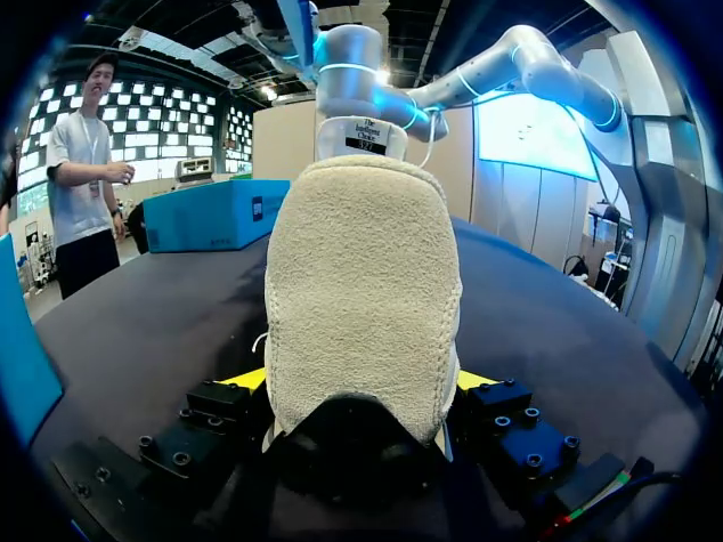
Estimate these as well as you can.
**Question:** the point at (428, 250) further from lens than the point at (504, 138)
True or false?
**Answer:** false

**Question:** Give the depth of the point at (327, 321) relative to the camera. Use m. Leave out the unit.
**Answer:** 0.07

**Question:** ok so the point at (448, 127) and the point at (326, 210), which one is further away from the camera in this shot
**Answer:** point at (448, 127)

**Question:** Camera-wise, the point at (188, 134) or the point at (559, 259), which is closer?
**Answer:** point at (559, 259)

